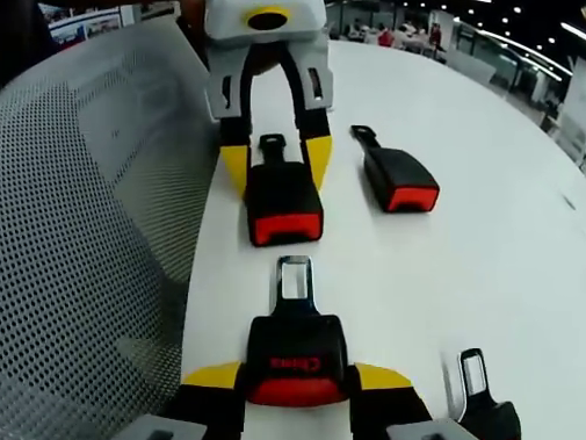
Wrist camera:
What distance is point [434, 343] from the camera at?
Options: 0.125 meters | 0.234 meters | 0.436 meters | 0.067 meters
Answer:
0.125 meters
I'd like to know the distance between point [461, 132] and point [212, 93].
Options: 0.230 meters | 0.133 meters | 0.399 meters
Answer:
0.399 meters
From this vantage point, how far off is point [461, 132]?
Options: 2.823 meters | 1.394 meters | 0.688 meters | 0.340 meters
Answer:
0.340 meters
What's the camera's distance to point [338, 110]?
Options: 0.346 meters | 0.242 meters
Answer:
0.346 meters
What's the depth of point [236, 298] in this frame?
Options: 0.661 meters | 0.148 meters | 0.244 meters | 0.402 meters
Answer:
0.148 meters
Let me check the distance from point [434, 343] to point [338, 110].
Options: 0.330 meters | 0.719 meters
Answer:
0.330 meters
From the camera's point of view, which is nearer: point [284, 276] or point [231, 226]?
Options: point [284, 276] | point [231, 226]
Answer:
point [284, 276]
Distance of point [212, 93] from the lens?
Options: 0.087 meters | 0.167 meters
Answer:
0.167 meters
